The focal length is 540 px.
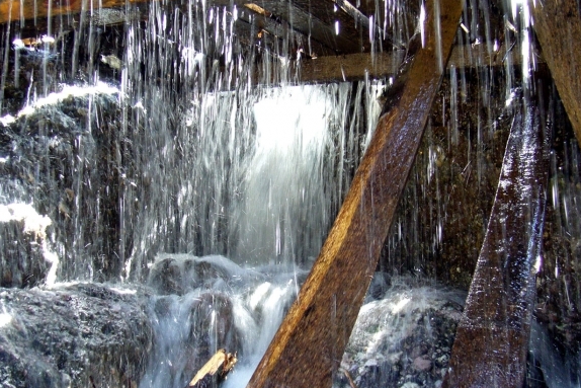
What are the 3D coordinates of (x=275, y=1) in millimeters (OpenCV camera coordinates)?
(-107, -1385, 3940)

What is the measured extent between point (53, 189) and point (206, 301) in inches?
79.5

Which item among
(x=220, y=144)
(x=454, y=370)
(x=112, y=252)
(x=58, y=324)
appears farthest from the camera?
(x=220, y=144)

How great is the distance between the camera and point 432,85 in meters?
2.63

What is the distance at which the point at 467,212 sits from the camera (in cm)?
569

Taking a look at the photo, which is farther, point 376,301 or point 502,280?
point 376,301

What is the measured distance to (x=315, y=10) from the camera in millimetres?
4477

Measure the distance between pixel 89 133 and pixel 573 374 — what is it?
5.38 metres

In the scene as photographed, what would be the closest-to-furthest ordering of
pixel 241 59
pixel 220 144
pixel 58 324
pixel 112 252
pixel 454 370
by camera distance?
pixel 454 370, pixel 58 324, pixel 241 59, pixel 112 252, pixel 220 144

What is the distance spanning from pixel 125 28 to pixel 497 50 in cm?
351

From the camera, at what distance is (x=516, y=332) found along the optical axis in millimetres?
2007

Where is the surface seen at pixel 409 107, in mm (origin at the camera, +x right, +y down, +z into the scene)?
(540, -391, 2492)

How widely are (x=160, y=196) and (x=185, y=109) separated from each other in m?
1.26

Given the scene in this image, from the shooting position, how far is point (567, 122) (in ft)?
13.7

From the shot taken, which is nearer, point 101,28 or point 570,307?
point 570,307

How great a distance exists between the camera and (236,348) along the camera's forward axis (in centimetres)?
523

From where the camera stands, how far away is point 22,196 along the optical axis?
17.7 feet

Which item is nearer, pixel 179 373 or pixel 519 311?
pixel 519 311

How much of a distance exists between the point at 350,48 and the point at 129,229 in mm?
3482

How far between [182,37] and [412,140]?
138 inches

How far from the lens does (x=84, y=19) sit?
392 centimetres

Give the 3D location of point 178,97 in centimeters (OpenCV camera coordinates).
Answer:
(-145, -124, 702)

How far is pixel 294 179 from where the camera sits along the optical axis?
906 centimetres
